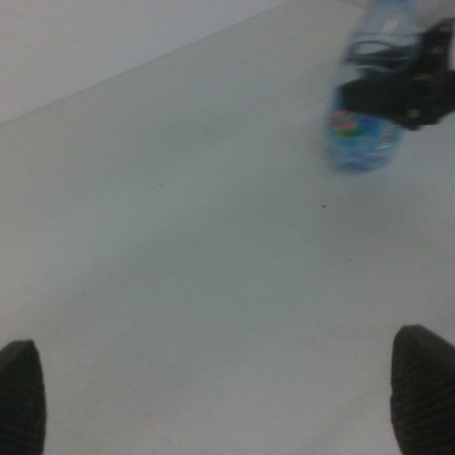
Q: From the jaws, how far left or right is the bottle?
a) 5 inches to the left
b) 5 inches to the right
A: b
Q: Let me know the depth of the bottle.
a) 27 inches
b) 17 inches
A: b
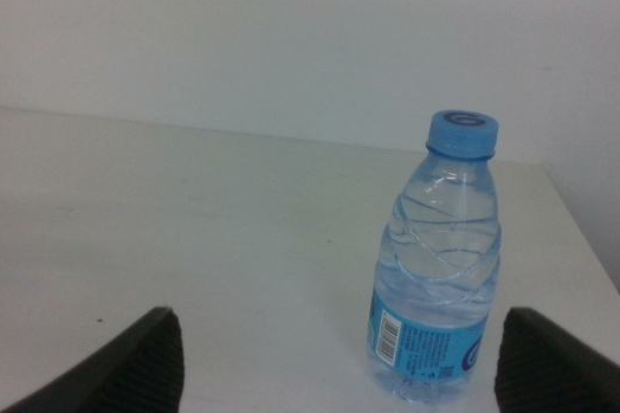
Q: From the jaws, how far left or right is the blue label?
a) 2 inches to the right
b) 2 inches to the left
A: a
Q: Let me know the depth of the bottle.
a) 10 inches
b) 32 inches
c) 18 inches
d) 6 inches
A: a
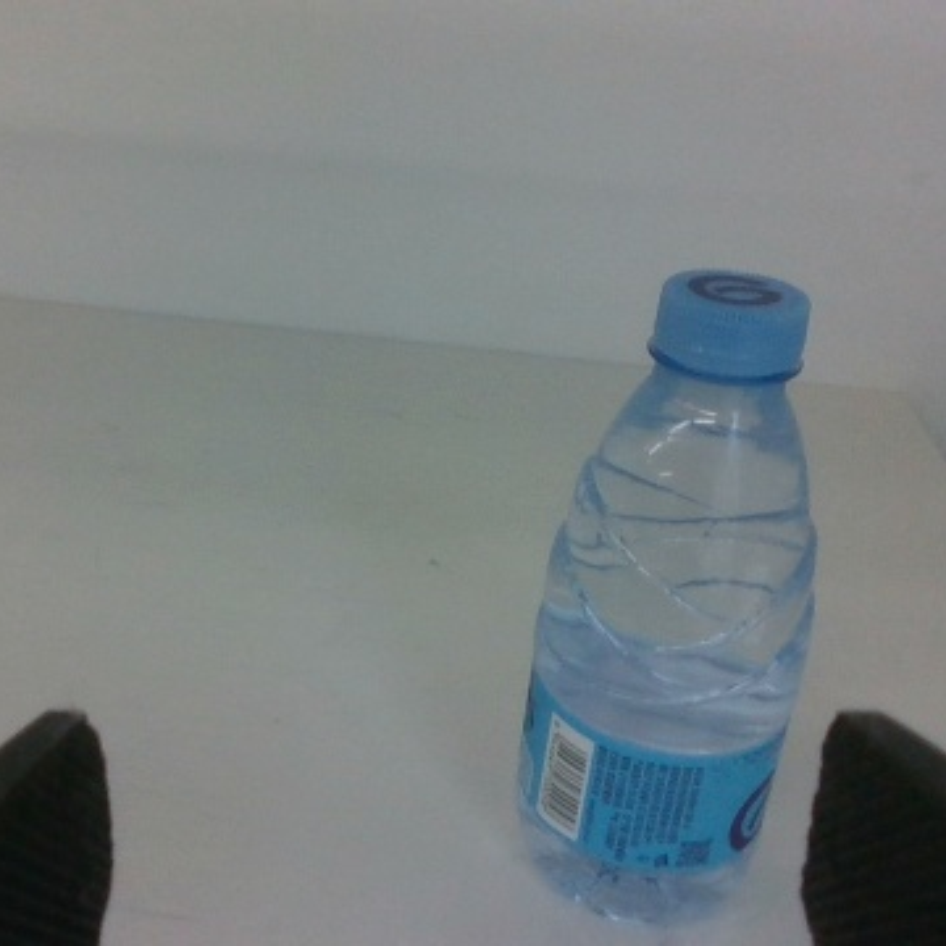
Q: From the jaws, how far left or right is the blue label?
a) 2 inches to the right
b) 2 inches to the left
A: a
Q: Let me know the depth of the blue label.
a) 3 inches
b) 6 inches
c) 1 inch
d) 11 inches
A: d
